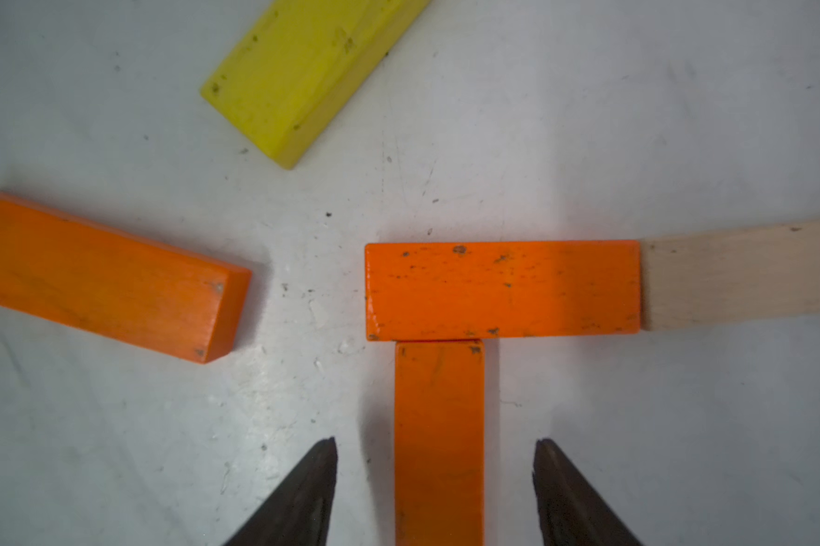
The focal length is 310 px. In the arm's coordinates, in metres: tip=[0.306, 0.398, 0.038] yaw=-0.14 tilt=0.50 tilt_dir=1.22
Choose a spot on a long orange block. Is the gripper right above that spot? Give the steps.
Long orange block: pixel (488, 289)
Where the gripper would land: (434, 451)
Gap right in the image ≈ 0.016 m
Gap up in the image ≈ 0.048 m
Image right, in the arm's axes = (cos(yaw), sin(yaw)) = (cos(-0.14), sin(-0.14)) = (0.990, -0.140)
Image up, in the arm's axes = (-sin(yaw), cos(yaw)) = (0.140, 0.990)
Move = gap right × image right + gap up × image up = 0.016 × (0.990, -0.140) + 0.048 × (0.140, 0.990) = (0.023, 0.045) m
New position = tip + move = (0.306, 0.398) + (0.023, 0.045) = (0.329, 0.443) m
Length of the move = √(0.023² + 0.045²) = 0.051 m
Lined up (within 0.02 m)? 0.051 ≥ 0.02, so no
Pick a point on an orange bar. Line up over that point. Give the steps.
Orange bar: pixel (137, 291)
Where the gripper would land: (434, 451)
Gap right in the image ≈ -0.087 m
Gap up in the image ≈ 0.045 m
Image right, in the arm's axes = (cos(yaw), sin(yaw)) = (cos(-0.14), sin(-0.14)) = (0.990, -0.140)
Image up, in the arm's axes = (-sin(yaw), cos(yaw)) = (0.140, 0.990)
Move = gap right × image right + gap up × image up = -0.087 × (0.990, -0.140) + 0.045 × (0.140, 0.990) = (-0.080, 0.057) m
New position = tip + move = (0.306, 0.398) + (-0.080, 0.057) = (0.226, 0.455) m
Length of the move = √((-0.080)² + 0.057²) = 0.098 m
Lined up before the move (within 0.02 m)? 0.098 ≥ 0.02, so no
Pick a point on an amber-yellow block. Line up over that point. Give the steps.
Amber-yellow block: pixel (302, 61)
Where the gripper would land: (434, 451)
Gap right in the image ≈ -0.041 m
Gap up in the image ≈ 0.109 m
Image right, in the arm's axes = (cos(yaw), sin(yaw)) = (cos(-0.14), sin(-0.14)) = (0.990, -0.140)
Image up, in the arm's axes = (-sin(yaw), cos(yaw)) = (0.140, 0.990)
Move = gap right × image right + gap up × image up = -0.041 × (0.990, -0.140) + 0.109 × (0.140, 0.990) = (-0.025, 0.114) m
New position = tip + move = (0.306, 0.398) + (-0.025, 0.114) = (0.281, 0.512) m
Length of the move = √((-0.025)² + 0.114²) = 0.117 m
Lined up before the move (within 0.02 m)? 0.117 ≥ 0.02, so no
